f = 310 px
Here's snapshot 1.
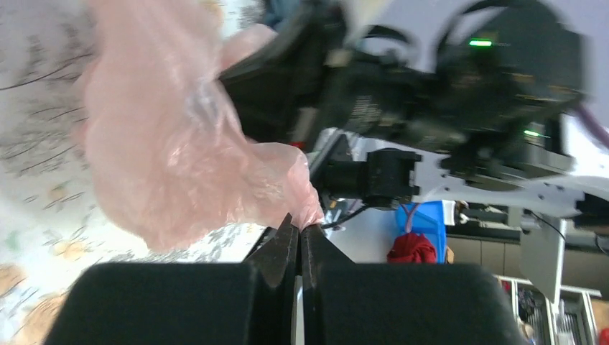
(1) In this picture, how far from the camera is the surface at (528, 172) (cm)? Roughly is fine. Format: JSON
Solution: {"estimate_cm": 23}
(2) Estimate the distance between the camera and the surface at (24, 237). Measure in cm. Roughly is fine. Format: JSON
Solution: {"estimate_cm": 19}
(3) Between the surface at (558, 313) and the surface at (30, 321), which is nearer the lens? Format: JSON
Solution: {"estimate": "surface at (30, 321)"}
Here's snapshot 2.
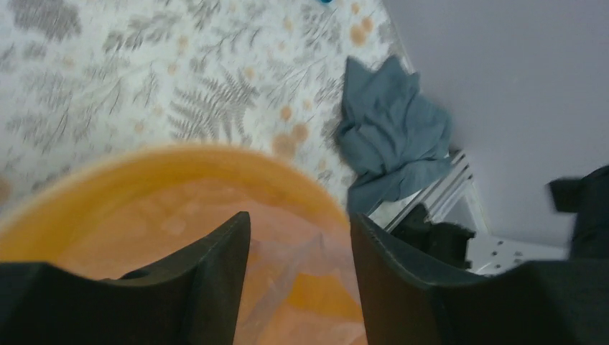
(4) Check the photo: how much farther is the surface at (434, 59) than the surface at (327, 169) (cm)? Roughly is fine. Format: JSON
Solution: {"estimate_cm": 17}
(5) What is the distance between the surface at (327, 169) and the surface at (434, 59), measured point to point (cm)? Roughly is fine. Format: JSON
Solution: {"estimate_cm": 40}
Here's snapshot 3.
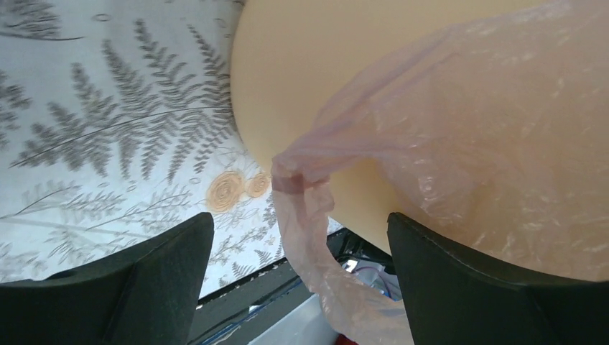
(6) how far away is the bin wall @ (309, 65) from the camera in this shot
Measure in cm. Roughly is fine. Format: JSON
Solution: {"estimate_cm": 15}
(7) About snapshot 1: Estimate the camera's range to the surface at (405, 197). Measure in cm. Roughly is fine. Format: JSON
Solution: {"estimate_cm": 43}
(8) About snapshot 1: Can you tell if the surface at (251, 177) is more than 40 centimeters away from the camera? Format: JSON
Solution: {"estimate": false}
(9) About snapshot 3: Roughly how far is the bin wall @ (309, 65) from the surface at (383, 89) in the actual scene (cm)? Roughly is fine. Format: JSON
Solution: {"estimate_cm": 5}
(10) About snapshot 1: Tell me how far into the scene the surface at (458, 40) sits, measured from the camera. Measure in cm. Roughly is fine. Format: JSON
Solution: {"estimate_cm": 17}
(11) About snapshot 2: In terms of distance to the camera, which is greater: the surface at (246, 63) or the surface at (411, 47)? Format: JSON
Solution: {"estimate": "surface at (411, 47)"}
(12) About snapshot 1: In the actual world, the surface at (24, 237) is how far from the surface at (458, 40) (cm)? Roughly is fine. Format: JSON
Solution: {"estimate_cm": 28}
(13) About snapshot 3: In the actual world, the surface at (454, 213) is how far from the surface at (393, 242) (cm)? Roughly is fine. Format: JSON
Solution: {"estimate_cm": 3}
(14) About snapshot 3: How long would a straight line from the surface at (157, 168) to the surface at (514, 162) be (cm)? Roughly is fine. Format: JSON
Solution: {"estimate_cm": 19}
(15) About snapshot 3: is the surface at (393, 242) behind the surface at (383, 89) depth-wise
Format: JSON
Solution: {"estimate": true}
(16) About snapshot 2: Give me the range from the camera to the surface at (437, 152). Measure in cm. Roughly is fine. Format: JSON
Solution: {"estimate_cm": 68}
